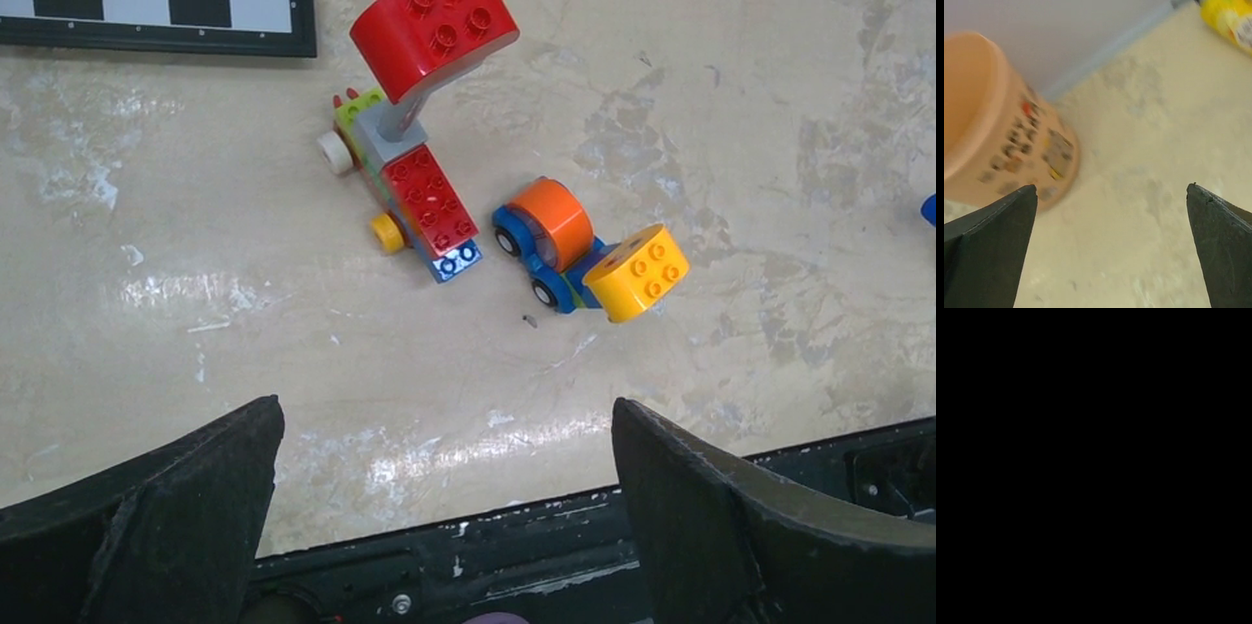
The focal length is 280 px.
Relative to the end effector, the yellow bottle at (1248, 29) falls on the right.
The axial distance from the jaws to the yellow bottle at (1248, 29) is 14.5 inches.
